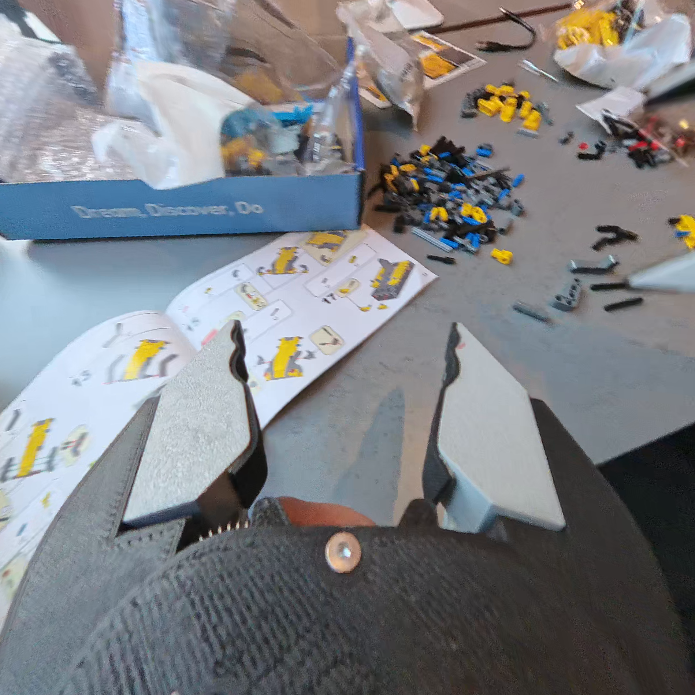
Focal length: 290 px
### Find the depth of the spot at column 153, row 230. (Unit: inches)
10.3

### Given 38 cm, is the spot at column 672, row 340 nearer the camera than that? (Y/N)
Y

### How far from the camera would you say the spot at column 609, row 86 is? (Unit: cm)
36.3

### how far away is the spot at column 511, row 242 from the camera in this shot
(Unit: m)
0.264

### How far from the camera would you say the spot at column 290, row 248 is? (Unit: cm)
26.1

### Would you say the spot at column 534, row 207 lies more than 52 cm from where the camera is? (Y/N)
N

